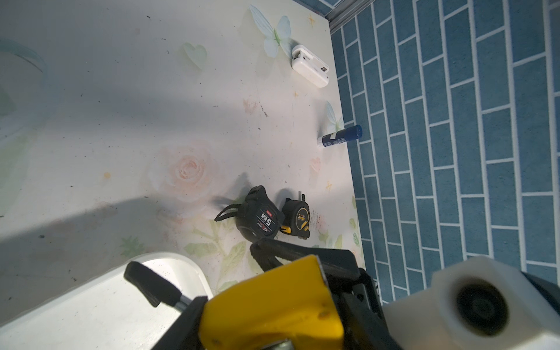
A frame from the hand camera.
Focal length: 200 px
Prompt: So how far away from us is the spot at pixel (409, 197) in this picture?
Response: 51.2 cm or so.

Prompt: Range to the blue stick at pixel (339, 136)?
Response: 41.4 cm.

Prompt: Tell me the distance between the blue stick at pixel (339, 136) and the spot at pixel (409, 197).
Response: Around 26.9 cm.

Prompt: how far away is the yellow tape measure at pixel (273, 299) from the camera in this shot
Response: The yellow tape measure at pixel (273, 299) sits about 7.4 cm away.

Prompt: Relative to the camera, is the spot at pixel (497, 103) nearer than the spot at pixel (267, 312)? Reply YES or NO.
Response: NO

